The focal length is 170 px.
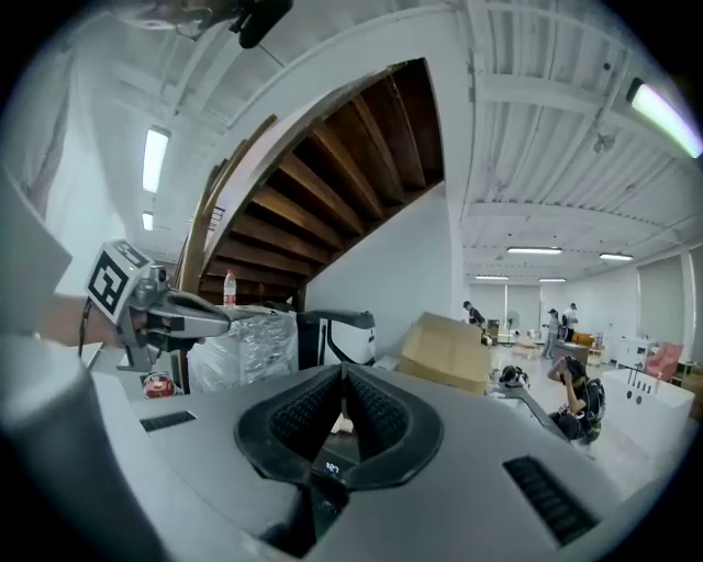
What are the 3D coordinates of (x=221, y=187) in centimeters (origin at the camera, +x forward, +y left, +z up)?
(103.0, 101.9, 74.7)

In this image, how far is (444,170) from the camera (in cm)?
124.2

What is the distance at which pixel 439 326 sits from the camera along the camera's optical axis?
136.7 centimetres

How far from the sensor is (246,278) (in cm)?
155.6

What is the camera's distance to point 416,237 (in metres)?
1.642

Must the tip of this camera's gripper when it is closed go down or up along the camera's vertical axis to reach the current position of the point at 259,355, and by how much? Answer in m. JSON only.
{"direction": "down", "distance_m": 0.323}

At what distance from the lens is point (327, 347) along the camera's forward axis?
1.324m

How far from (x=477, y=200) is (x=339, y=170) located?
1947mm

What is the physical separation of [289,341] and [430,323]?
3.974 ft

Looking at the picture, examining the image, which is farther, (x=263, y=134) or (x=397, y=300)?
(x=397, y=300)

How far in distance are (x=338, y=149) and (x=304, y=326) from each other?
141.6 cm

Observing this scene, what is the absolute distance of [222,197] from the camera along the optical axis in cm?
119.0

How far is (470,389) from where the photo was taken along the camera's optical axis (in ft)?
2.380

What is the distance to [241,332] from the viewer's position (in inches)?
26.54

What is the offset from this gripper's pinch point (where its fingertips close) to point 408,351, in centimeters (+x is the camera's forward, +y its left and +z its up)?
(87.0, -38.0, -40.0)

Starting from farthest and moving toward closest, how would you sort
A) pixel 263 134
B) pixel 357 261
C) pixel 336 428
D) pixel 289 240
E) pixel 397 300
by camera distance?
1. pixel 357 261
2. pixel 397 300
3. pixel 289 240
4. pixel 263 134
5. pixel 336 428

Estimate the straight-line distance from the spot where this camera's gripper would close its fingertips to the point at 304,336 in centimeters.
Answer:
144.2

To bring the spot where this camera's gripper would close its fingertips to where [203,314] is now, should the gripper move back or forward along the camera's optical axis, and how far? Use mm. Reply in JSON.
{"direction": "forward", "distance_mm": 73}

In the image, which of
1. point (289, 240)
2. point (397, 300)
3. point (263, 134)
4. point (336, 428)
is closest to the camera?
point (336, 428)

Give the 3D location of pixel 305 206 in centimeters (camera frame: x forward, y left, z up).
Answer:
(130.4, 36.2, 61.8)

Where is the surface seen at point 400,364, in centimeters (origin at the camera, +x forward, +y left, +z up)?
(102.8, -34.6, -57.1)

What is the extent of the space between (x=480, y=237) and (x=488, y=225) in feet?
1.850

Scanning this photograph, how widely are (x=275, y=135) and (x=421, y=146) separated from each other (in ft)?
3.901

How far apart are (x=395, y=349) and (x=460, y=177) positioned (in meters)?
1.825

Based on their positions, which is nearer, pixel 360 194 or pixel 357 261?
pixel 360 194

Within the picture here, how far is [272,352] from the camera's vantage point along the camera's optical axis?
2.667 feet

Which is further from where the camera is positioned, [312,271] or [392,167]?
[312,271]
